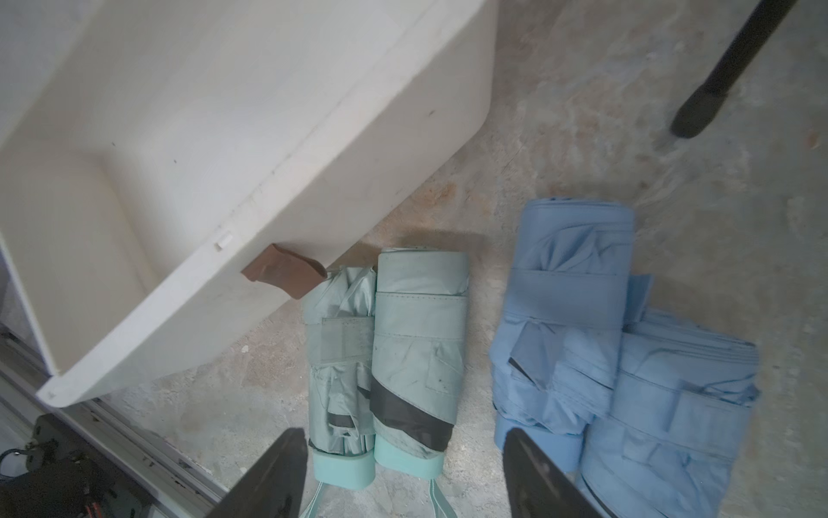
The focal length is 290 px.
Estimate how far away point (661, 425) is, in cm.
16.0
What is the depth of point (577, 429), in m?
0.181
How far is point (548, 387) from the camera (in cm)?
17.6
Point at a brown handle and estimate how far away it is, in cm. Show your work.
Pixel: (283, 268)
Edges: (254, 259), (317, 284)
Apparent size = √((317 - 254)² + (284 - 259)²) = 68 px
Physical size ≈ 3.4 cm
Depth = focal length · physical size / apparent size = 290 · 3.4 / 68 = 14.5 cm
